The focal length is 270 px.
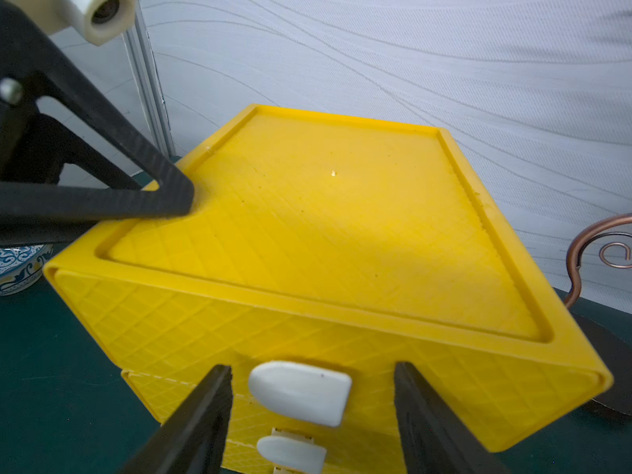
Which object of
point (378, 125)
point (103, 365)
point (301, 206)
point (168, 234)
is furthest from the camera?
point (103, 365)

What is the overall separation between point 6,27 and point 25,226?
61 millimetres

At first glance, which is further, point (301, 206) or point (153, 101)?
point (153, 101)

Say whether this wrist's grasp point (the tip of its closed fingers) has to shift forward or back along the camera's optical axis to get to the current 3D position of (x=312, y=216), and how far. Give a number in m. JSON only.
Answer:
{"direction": "forward", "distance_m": 0.036}

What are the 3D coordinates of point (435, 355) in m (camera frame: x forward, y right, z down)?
(0.088, 0.038, 0.035)

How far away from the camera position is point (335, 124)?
23.7 cm

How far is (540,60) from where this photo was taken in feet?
1.040

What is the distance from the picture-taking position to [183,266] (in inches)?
3.89

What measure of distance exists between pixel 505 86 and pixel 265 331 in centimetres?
41.4

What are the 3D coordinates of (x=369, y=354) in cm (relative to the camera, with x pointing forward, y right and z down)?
(9.2, 1.8, 3.7)

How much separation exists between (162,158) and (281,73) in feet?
1.320

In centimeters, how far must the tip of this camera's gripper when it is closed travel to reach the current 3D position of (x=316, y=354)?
1.0

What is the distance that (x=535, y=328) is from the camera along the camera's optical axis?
0.327 ft

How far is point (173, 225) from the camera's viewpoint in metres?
0.115

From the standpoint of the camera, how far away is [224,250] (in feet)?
0.355

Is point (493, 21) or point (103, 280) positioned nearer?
point (103, 280)

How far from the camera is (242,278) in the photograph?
98 mm

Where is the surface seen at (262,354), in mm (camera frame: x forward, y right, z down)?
(102, -21, 42)

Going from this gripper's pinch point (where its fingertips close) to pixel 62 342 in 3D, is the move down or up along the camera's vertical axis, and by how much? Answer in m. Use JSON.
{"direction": "down", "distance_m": 0.063}

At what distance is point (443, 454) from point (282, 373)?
5.3 cm

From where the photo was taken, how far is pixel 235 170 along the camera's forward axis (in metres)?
0.156

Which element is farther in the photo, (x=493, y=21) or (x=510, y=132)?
(x=510, y=132)

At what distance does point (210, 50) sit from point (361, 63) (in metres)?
0.279

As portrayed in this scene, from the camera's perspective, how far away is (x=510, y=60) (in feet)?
1.076

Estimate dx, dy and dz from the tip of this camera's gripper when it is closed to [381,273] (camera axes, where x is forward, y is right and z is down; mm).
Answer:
(14, 30, -35)

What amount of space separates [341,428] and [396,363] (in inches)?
2.27

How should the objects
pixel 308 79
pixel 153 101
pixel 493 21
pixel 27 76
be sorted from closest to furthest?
pixel 27 76 < pixel 493 21 < pixel 308 79 < pixel 153 101
